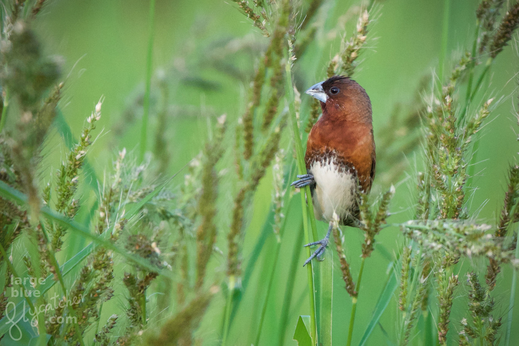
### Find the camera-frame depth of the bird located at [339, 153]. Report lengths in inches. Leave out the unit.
11.1

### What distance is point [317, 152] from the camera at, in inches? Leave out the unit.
11.3

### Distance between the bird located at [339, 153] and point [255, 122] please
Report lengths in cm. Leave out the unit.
9.1

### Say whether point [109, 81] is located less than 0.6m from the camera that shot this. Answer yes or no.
Yes

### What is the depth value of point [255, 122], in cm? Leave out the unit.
20.5

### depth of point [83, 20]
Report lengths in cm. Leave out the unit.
34.6

